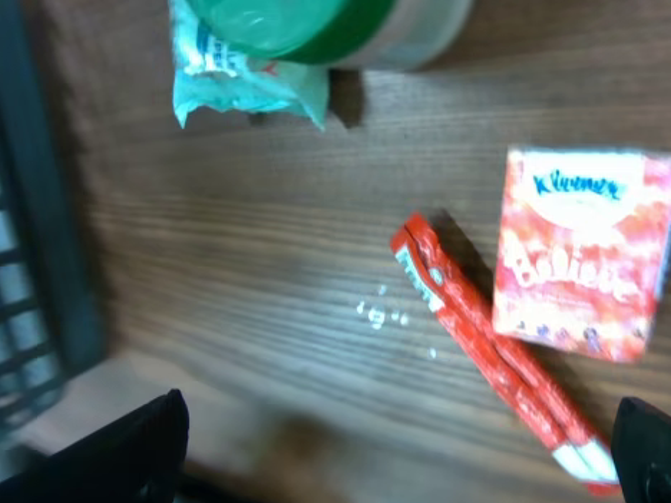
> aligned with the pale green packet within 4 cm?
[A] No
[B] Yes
A
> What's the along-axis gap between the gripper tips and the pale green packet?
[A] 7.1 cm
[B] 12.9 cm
B
